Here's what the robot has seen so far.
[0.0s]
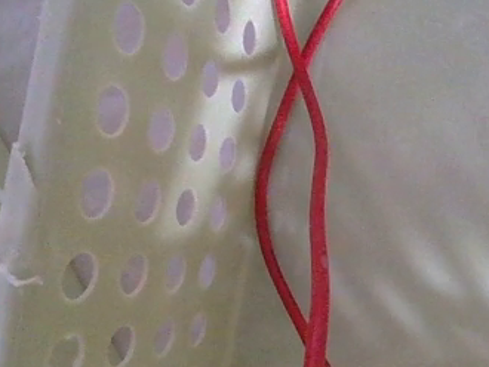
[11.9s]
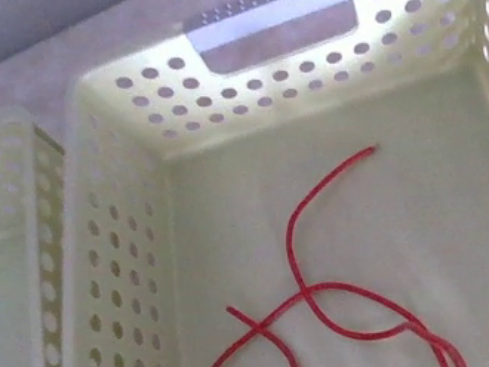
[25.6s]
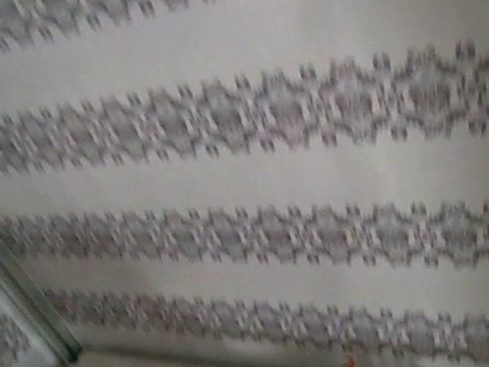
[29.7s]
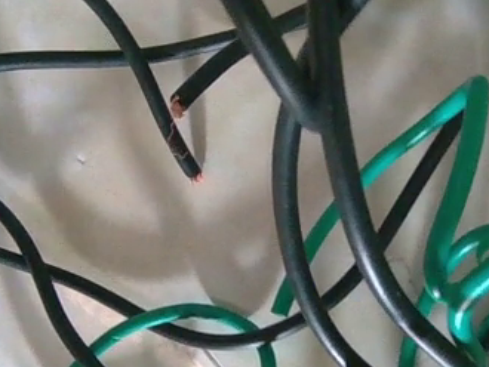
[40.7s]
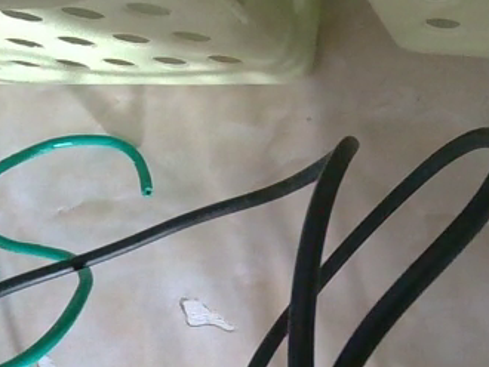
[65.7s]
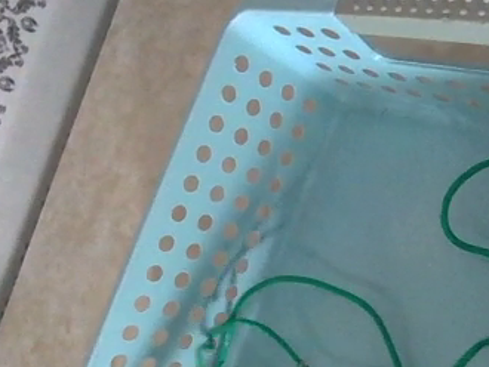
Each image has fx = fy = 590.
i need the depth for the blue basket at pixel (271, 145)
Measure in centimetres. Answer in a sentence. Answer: The distance from the camera to the blue basket at pixel (271, 145) is 29.2 centimetres.
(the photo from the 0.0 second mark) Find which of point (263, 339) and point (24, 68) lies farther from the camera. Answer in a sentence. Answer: Of point (263, 339) and point (24, 68), the more remote from the camera is point (24, 68).
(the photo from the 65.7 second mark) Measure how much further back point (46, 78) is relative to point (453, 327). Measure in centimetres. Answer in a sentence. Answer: The camera's distance to point (46, 78) is greater than its distance to point (453, 327) by 35.9 centimetres.
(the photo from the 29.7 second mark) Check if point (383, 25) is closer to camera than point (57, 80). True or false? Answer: True
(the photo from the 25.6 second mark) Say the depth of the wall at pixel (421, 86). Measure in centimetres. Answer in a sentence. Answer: The estimated depth of the wall at pixel (421, 86) from the camera is 41.3 centimetres.
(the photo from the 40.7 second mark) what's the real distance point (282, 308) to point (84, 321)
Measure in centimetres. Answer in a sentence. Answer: Point (282, 308) and point (84, 321) sit about 6.0 centimetres from each other.
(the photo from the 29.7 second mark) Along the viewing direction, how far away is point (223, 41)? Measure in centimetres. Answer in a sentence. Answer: The distance from the camera to point (223, 41) is 12.1 centimetres.
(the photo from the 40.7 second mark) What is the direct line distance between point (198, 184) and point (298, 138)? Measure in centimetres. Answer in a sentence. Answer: The distance separating point (198, 184) and point (298, 138) is roughly 3.0 centimetres.
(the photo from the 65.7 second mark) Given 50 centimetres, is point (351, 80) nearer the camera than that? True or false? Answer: True
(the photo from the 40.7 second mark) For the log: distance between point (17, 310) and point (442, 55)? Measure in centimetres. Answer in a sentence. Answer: The segment joining point (17, 310) and point (442, 55) has a length of 14.2 centimetres.
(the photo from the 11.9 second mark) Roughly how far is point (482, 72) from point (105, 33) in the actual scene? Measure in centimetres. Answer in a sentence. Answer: The distance separating point (482, 72) and point (105, 33) is roughly 26.9 centimetres.
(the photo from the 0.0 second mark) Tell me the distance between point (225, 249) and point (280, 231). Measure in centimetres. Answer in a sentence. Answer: The estimated distance from point (280, 231) to point (225, 249) is 1.7 centimetres.
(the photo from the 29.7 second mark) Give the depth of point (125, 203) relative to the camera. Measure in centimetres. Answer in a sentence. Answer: The range from the camera to point (125, 203) is 12.8 centimetres.
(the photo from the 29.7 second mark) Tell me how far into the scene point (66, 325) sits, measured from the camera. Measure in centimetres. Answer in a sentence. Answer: Along the camera's viewing axis, point (66, 325) is 12.2 centimetres out.
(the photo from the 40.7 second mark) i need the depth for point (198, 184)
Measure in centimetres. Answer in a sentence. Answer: The depth at point (198, 184) is 16.2 centimetres.
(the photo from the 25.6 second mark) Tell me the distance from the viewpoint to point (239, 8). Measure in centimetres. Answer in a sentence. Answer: The image puts point (239, 8) at a depth of 44.4 centimetres.
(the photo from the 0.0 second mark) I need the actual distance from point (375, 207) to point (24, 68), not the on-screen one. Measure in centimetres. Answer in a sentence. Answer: From point (375, 207) to point (24, 68) it is 12.3 centimetres.
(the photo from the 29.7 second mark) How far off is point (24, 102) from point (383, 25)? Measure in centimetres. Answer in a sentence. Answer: A string stretched from point (383, 25) to point (24, 102) would measure 8.0 centimetres.
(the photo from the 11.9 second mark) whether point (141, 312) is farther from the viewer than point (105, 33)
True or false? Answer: False
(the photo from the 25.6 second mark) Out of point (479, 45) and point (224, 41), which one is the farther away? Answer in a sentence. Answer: Between point (479, 45) and point (224, 41), the more distant from the lens is point (224, 41).
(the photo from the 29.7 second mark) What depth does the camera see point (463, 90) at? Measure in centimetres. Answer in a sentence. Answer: Measured from the camera, point (463, 90) is 10.3 centimetres away.
